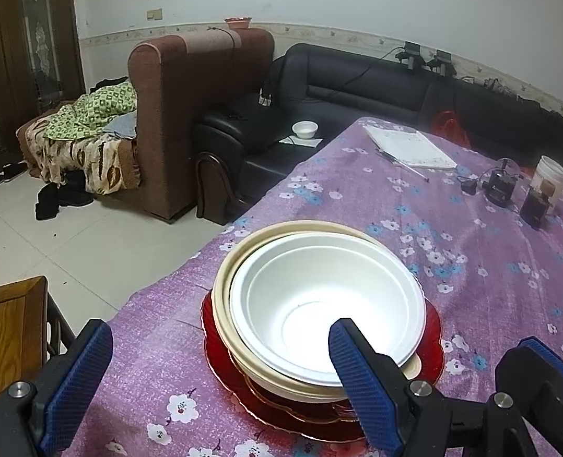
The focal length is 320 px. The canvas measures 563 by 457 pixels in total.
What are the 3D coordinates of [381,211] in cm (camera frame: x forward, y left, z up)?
(46.4, -15.0, 2.5)

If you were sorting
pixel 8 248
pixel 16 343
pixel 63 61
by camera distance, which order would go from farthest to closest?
pixel 63 61
pixel 8 248
pixel 16 343

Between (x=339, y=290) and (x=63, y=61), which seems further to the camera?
(x=63, y=61)

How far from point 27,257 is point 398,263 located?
1.735 meters

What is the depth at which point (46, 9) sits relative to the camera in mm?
1827

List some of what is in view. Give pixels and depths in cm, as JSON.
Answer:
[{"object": "white bowl", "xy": [319, 305], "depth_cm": 23.7}, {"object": "cream bowl", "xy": [223, 289], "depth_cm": 20.1}]

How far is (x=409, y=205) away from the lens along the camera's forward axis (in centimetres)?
48.0

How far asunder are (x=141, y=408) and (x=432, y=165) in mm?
660

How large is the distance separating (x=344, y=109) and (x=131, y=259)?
1284mm

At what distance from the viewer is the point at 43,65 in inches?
82.27

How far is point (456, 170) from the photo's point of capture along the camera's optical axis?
0.627m

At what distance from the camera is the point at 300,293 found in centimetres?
24.1

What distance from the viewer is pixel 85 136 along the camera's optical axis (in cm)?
154.1

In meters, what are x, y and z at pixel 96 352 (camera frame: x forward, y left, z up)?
(0.084, 0.057, -0.040)

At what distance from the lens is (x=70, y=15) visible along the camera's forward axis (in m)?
2.092

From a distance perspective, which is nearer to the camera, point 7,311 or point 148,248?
point 7,311

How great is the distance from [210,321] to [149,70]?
123.7 cm

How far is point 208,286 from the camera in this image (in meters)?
0.303
